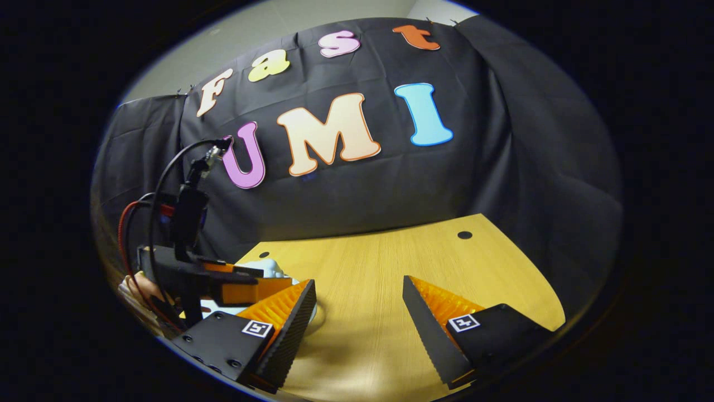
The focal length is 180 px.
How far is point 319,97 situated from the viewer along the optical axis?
632 mm

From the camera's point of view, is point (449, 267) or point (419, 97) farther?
point (419, 97)

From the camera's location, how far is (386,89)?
0.61m

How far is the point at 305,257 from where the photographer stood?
0.69 m

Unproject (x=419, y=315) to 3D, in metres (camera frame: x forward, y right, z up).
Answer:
(0.099, 0.044, -0.087)

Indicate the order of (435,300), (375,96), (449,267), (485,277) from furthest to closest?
(375,96) → (449,267) → (485,277) → (435,300)

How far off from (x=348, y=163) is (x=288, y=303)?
0.65 metres

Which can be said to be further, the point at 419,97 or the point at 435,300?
the point at 419,97

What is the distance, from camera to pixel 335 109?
2.092ft

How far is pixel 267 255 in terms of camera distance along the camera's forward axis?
2.427ft

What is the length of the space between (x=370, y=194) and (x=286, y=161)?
1.285ft

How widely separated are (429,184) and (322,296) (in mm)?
617

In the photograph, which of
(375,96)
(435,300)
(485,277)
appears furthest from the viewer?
(375,96)

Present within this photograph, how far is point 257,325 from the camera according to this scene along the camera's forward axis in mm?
63

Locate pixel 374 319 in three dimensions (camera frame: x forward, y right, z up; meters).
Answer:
(0.356, 0.044, -0.311)

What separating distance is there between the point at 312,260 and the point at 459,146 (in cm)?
81.0

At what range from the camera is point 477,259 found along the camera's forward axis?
1.488 ft

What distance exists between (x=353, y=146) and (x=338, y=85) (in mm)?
336

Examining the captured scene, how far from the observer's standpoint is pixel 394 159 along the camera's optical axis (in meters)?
0.68

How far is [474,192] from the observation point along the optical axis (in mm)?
715

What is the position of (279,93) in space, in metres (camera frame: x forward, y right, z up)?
(0.627, -0.356, 0.594)

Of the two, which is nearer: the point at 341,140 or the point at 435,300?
the point at 435,300

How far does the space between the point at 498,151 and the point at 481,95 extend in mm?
332
